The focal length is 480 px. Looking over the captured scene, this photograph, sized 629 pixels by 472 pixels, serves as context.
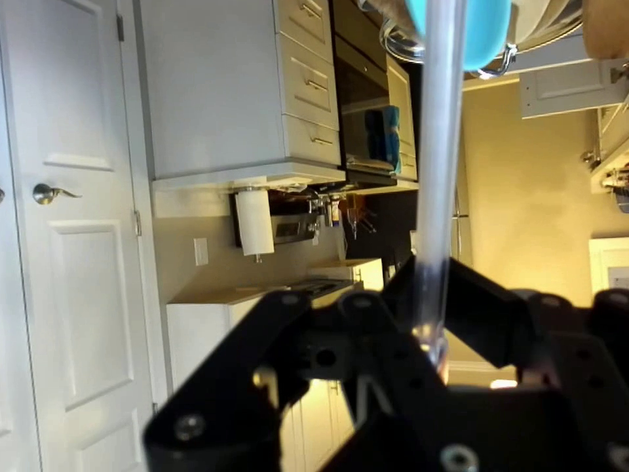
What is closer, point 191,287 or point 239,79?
point 239,79

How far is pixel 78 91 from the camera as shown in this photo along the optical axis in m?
1.815

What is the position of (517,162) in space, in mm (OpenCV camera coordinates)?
(1682, -605, 3880)

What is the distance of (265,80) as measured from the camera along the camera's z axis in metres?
1.827

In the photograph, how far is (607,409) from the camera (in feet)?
0.250

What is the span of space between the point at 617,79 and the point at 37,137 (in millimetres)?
2264

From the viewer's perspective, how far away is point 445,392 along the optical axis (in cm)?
8.5

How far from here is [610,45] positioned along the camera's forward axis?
222mm

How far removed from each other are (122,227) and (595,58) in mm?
1940

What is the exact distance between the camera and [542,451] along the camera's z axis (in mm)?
78

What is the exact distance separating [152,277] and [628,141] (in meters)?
1.984

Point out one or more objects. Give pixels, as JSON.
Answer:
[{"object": "clear handle", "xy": [439, 132]}]

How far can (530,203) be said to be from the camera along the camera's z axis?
3.854 m

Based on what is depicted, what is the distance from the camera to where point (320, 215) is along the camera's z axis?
3355 millimetres

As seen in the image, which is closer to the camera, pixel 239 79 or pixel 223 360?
pixel 223 360

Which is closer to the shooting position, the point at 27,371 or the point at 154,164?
the point at 27,371

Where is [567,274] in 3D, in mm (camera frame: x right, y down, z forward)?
(2045, 310, 3765)

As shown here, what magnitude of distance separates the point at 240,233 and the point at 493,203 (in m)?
2.485
